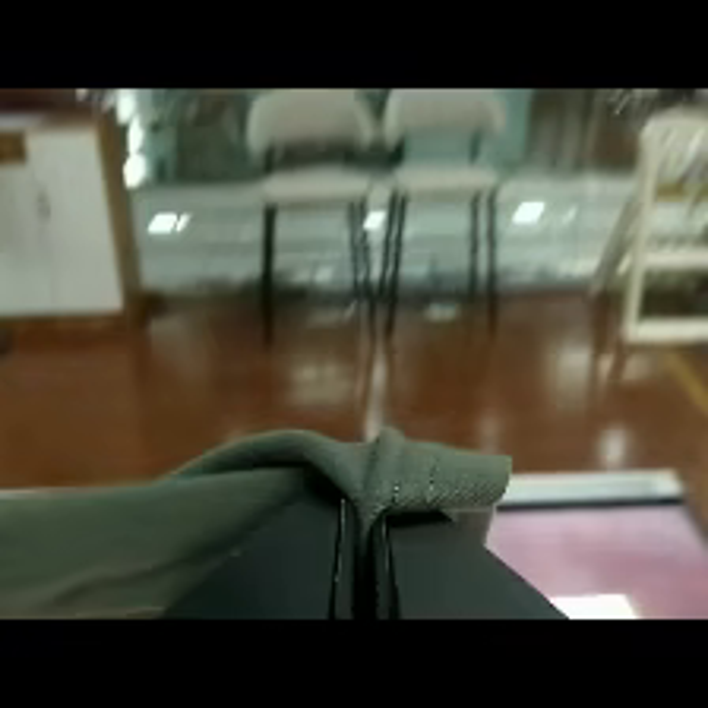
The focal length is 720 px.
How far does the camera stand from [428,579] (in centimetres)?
11.6

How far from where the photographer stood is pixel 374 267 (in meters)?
3.775

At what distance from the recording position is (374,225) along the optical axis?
3.679 meters

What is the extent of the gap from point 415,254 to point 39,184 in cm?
184.7

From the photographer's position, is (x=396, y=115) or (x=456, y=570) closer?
(x=456, y=570)

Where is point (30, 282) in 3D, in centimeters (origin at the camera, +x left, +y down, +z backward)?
(133.0, -52.6, -346.5)

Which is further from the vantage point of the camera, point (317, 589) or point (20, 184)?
point (20, 184)

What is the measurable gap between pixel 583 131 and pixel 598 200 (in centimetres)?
35.9

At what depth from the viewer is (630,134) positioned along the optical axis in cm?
349.7

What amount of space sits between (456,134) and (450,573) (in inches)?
138.40

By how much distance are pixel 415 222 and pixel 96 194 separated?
61.53 inches

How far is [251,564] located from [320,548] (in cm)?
1.6

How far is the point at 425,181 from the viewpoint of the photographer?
11.251ft

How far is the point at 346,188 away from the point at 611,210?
1388mm

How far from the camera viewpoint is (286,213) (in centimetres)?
370.0

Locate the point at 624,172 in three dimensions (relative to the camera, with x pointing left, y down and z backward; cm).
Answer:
(-155.8, -108.9, -358.6)

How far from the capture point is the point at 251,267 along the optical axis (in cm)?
389.3

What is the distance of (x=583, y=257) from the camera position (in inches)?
149.26

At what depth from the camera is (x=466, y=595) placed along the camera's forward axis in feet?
0.352

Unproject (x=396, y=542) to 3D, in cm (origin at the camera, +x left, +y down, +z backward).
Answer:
(-1.6, 2.7, -13.2)

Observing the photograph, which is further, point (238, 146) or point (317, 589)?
point (238, 146)
